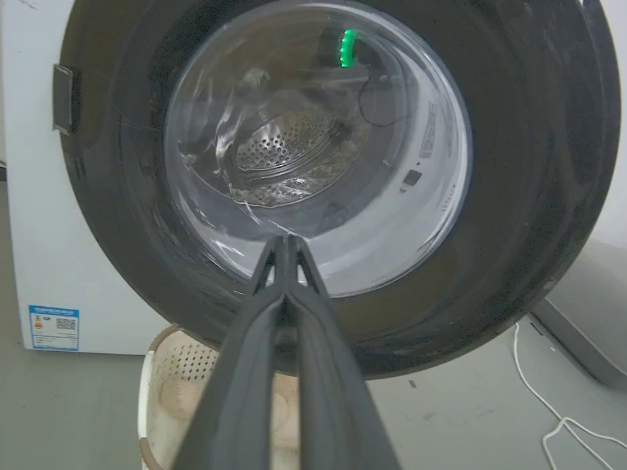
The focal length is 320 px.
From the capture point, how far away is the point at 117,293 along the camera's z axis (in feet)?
1.502

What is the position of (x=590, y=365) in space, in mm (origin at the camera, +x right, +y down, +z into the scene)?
(971, 458, 1151)

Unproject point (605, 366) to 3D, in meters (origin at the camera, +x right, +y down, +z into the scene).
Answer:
(0.998, 0.452, 1.120)

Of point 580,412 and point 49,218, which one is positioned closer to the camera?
point 49,218

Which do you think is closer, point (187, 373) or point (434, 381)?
point (187, 373)

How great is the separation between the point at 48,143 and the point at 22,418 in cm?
42.3

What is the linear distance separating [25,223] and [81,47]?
0.785 feet

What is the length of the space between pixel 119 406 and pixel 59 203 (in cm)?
35.8

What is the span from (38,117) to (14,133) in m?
0.033

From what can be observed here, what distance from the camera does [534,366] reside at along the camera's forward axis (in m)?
1.072

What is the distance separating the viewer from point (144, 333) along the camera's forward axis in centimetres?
52.4

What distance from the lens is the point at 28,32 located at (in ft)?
0.829

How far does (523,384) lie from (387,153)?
93.0 centimetres

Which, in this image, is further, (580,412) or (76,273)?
(580,412)

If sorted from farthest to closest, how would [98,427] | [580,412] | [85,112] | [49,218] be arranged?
[580,412], [98,427], [49,218], [85,112]

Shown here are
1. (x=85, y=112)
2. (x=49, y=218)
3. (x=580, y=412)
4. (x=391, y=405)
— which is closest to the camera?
(x=85, y=112)

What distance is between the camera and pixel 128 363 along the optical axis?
567mm

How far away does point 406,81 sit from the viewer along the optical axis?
0.389 m

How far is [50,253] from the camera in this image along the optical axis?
1.284 feet

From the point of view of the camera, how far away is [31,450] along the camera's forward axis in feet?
1.371

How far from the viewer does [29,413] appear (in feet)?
1.472

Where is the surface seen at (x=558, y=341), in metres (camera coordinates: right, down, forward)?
(0.925, 0.405, 1.249)

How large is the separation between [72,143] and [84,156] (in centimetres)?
1.5
